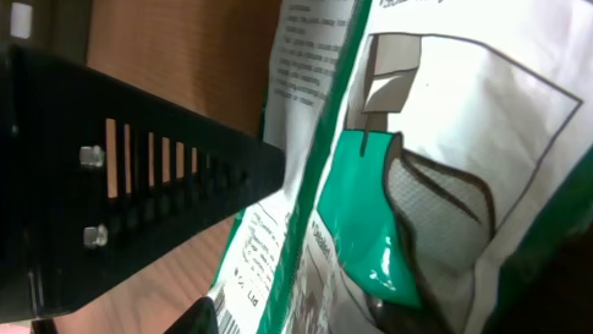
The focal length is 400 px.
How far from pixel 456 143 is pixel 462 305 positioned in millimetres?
26

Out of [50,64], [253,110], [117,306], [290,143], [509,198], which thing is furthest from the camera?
[117,306]

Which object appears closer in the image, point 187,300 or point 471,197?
point 471,197

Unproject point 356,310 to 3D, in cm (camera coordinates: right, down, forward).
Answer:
(1.2, 2.8, 7.6)

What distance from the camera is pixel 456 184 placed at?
6.5 centimetres

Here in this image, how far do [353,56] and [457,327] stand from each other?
6.8cm

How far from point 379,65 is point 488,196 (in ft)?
0.12

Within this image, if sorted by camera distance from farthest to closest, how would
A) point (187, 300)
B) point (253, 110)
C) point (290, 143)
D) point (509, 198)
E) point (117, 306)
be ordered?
1. point (117, 306)
2. point (187, 300)
3. point (253, 110)
4. point (290, 143)
5. point (509, 198)

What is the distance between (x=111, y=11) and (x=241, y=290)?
27.1cm

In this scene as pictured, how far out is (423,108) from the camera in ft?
0.24

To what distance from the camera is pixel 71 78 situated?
3.44 inches

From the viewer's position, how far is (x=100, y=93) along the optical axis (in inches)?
3.62

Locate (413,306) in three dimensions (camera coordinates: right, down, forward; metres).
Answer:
(0.020, 0.024, 0.066)

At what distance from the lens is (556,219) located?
62 mm

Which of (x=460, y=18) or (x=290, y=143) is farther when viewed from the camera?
(x=290, y=143)

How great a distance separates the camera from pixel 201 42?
20.4 cm

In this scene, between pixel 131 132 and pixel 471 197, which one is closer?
pixel 471 197

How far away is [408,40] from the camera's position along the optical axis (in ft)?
0.26

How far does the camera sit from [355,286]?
77 mm

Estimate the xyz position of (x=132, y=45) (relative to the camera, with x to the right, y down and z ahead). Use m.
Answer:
(-0.114, -0.084, 0.278)

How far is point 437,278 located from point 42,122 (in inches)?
3.30

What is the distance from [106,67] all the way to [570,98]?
33.2 cm

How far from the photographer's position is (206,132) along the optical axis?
0.11 metres
